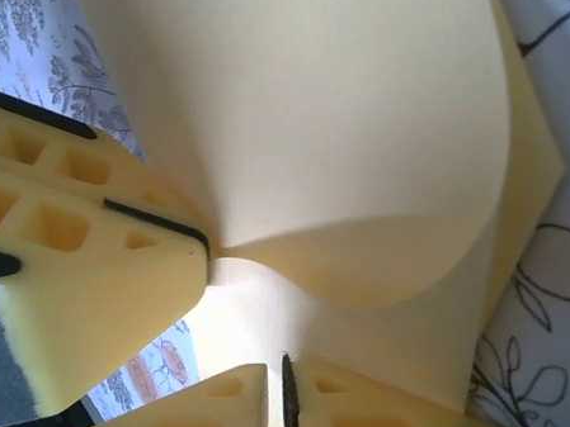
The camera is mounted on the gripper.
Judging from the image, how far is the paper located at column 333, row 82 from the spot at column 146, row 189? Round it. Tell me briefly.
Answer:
Straight line: 2 inches.
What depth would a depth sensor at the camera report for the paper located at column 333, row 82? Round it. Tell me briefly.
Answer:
3 inches from the camera.
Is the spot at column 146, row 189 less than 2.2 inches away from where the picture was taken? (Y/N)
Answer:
N
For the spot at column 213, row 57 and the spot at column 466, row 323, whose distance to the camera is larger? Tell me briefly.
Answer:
My answer is the spot at column 213, row 57.
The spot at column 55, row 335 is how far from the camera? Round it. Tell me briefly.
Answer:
3 inches from the camera.
